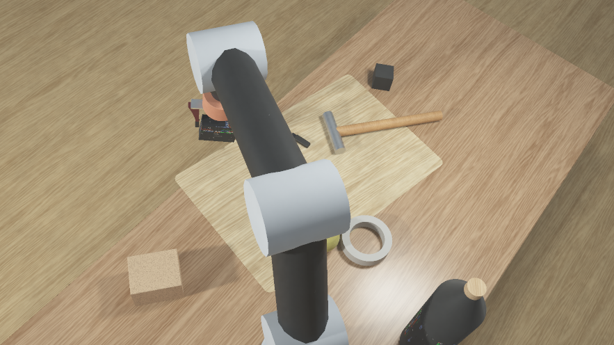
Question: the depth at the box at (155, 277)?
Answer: 108.1 centimetres

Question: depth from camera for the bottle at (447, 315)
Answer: 91.1 centimetres

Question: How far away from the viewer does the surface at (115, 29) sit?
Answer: 240.9 centimetres

